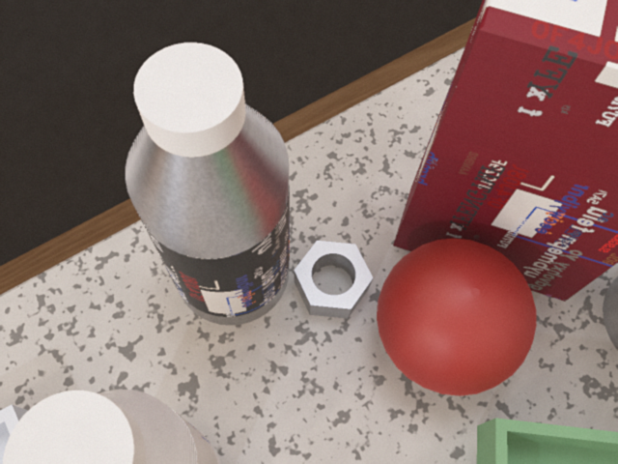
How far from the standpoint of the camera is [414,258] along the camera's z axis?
264 millimetres

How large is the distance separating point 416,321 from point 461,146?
0.229ft

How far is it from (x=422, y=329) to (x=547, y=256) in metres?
0.073

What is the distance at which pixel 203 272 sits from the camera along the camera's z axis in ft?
0.772

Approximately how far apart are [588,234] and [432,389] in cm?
8.8

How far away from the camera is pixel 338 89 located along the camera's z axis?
42.65 inches

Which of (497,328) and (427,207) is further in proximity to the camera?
(427,207)

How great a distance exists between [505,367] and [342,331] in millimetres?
82

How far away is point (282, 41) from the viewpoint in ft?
2.894

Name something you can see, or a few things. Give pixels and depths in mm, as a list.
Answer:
- ball (456, 317): 243 mm
- nut (342, 260): 308 mm

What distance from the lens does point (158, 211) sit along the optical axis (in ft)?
0.671

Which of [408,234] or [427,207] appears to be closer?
[427,207]

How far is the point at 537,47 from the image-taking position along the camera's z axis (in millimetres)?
175

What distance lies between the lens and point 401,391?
0.968ft

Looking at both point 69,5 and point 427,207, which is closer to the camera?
point 427,207

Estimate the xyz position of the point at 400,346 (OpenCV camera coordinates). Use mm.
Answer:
(37, 46, 257)

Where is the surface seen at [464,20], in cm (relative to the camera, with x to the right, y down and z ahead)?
(27.9, -37.7, 114.0)

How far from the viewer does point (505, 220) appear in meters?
0.263
